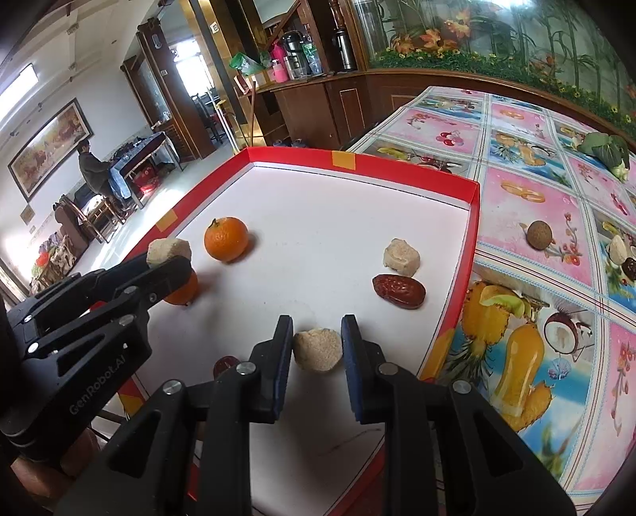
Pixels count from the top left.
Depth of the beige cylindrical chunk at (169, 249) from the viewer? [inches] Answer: around 5.0 inches
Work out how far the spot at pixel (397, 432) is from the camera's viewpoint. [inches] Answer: around 1.9 inches
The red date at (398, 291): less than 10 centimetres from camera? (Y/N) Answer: N
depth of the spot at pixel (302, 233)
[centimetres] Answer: around 18.9 centimetres
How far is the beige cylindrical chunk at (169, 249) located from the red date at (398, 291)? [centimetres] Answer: around 13.5 centimetres
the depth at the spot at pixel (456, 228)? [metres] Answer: around 0.161 metres
